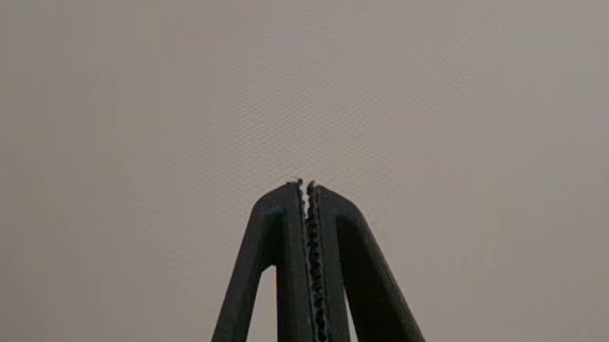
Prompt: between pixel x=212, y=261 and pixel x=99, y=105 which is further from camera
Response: Pixel x=212, y=261

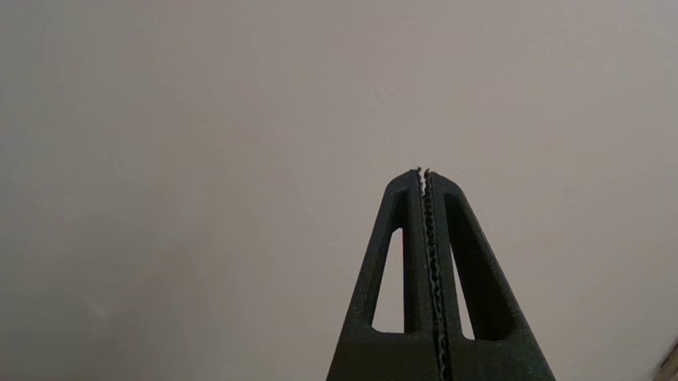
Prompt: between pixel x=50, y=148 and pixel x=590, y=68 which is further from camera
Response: Pixel x=50, y=148

